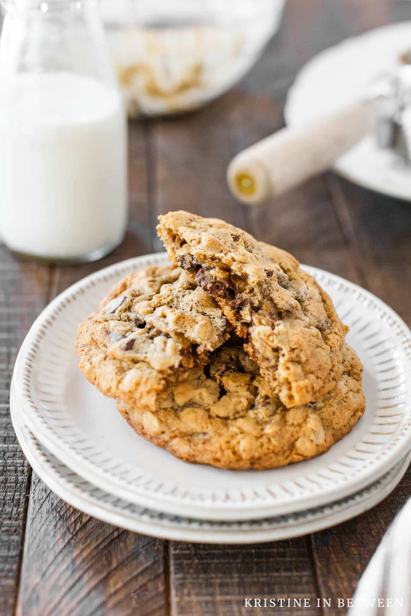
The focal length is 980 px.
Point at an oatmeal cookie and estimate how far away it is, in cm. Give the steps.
Position in the image: (246, 414)
Edges: (128, 420), (363, 411)
Size in the image = √((363 - 128)² + (420 - 411)²) = 235 px
True size ≈ 10.0 cm
Depth = focal length × true size / size in the image = 980 × 10.0 / 235 = 41.7 cm
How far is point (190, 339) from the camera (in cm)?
42.0
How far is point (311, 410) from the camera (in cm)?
42.2
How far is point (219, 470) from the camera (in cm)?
41.0
